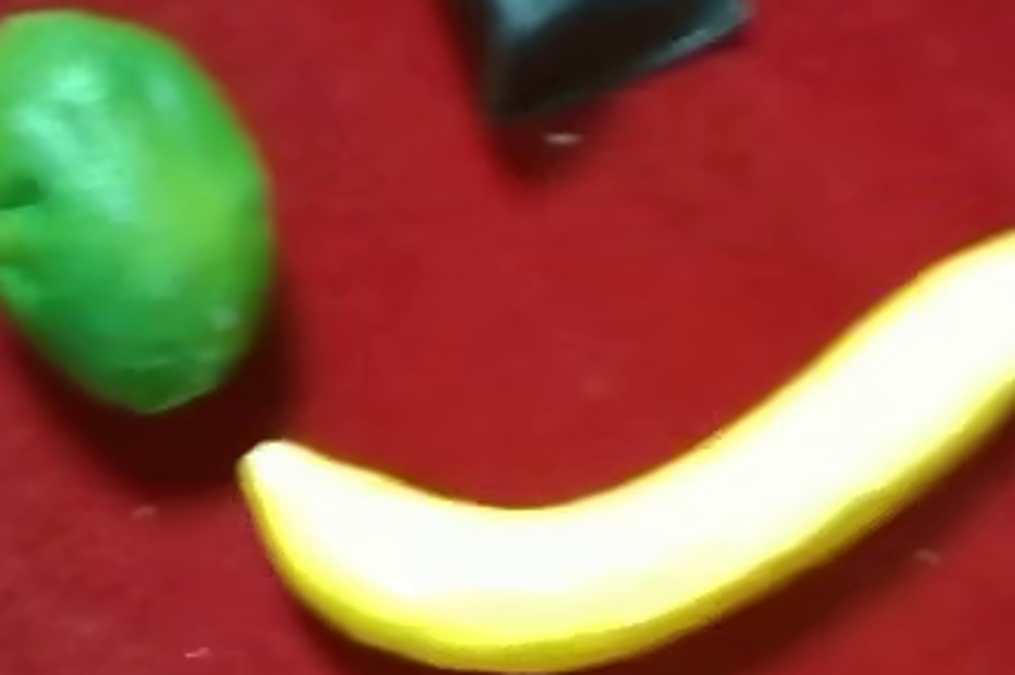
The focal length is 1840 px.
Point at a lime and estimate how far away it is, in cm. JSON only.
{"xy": [102, 166], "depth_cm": 35.9}
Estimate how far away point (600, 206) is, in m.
0.433
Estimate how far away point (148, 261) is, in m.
0.361
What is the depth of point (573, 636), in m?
0.377
